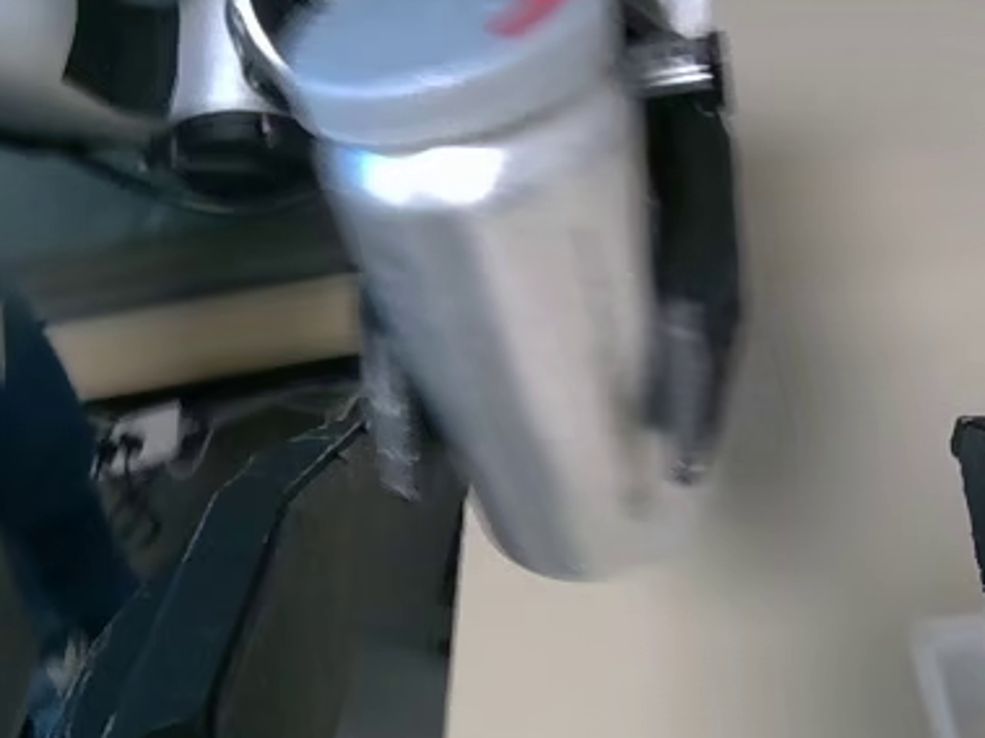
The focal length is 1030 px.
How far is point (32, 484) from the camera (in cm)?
88.3
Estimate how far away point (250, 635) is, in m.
0.09
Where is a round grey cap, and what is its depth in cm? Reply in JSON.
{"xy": [466, 45], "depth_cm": 15.1}
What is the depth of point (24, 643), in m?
0.36
